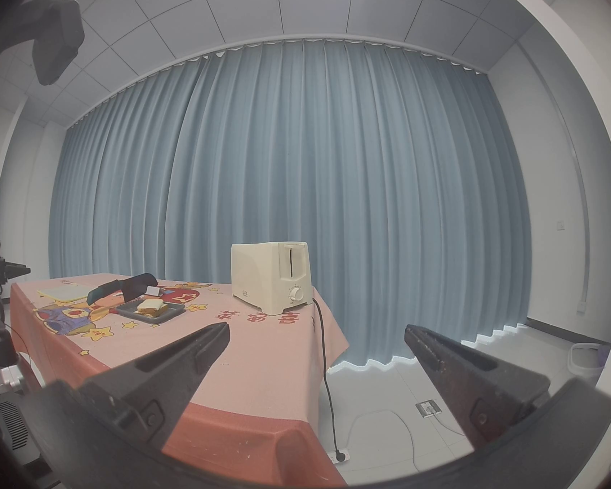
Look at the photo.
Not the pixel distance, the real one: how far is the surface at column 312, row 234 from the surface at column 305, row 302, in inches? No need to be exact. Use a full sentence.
The distance separating the surface at column 312, row 234 and the surface at column 305, row 302 is roughly 32 inches.

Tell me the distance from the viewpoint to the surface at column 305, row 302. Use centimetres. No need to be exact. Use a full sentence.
Measured from the camera, the surface at column 305, row 302 is 46 centimetres away.

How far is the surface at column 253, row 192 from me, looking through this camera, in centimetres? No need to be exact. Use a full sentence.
Looking through the camera, the surface at column 253, row 192 is about 125 centimetres away.

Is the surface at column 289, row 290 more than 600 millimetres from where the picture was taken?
no

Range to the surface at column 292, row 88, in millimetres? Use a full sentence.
Measured from the camera, the surface at column 292, row 88 is 1247 millimetres away.

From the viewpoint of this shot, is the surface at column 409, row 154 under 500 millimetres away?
no

